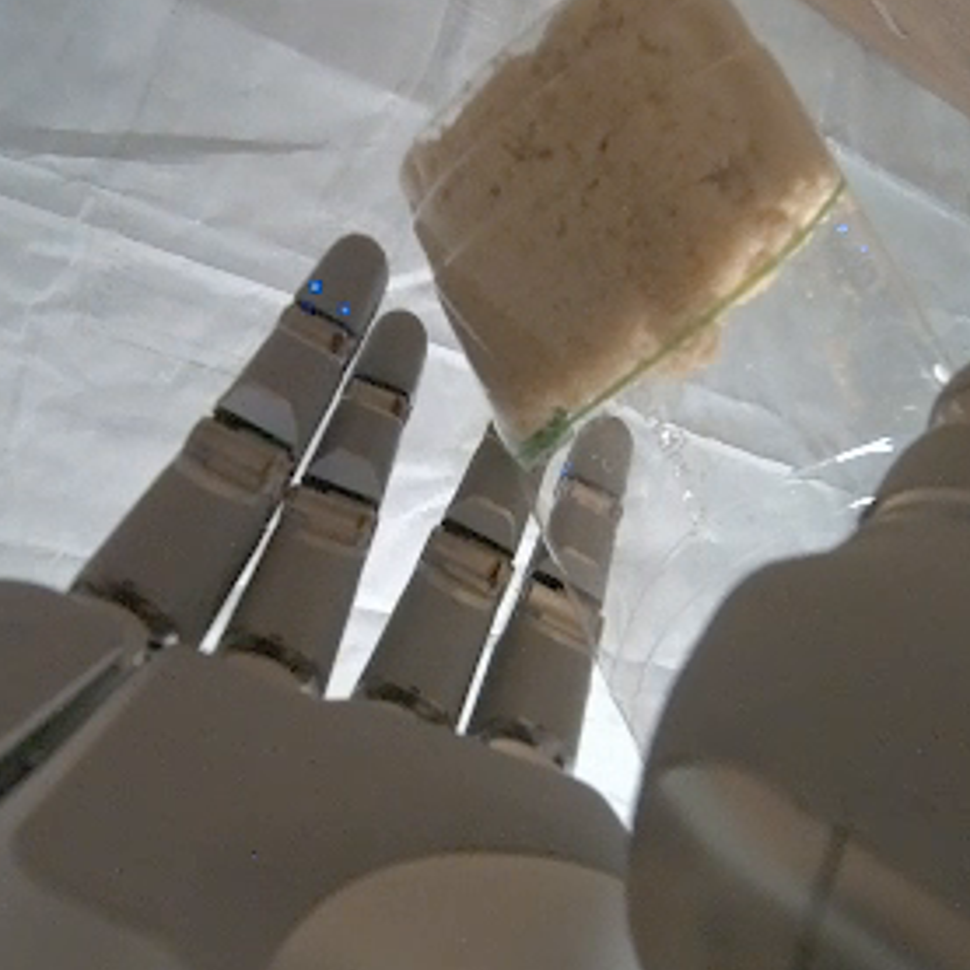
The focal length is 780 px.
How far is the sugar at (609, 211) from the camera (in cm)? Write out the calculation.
Real size: about 4.7 cm
Edge pixels: (499, 64), (701, 333)
Size in pixels = sqrt((701 - 499)^2 + (333 - 64)^2) = 336 px
Depth = focal length * real size / size in pixels = 780 * 4.7 / 336 = 10.9 cm
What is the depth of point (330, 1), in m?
0.512
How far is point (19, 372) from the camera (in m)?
0.563
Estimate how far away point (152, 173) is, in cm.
52.9
